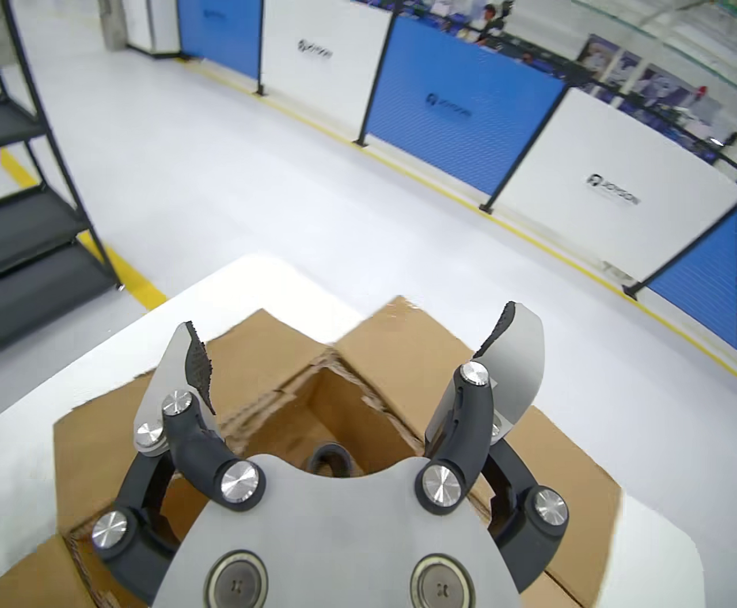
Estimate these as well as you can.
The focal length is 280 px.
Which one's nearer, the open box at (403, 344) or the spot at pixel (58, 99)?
open box at (403, 344)
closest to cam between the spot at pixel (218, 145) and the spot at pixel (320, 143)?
spot at pixel (218, 145)
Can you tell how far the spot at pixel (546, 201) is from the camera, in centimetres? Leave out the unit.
230
